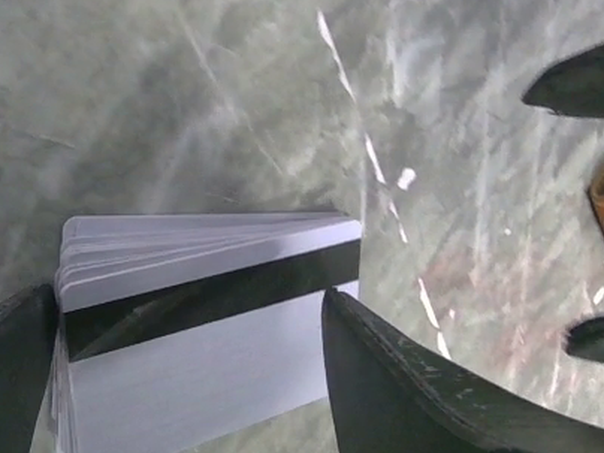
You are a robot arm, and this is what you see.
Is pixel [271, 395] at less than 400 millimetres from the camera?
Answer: yep
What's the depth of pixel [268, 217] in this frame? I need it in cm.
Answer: 17.6 centimetres
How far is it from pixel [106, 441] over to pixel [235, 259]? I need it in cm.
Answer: 5.4 centimetres
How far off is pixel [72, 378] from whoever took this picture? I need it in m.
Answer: 0.141 metres
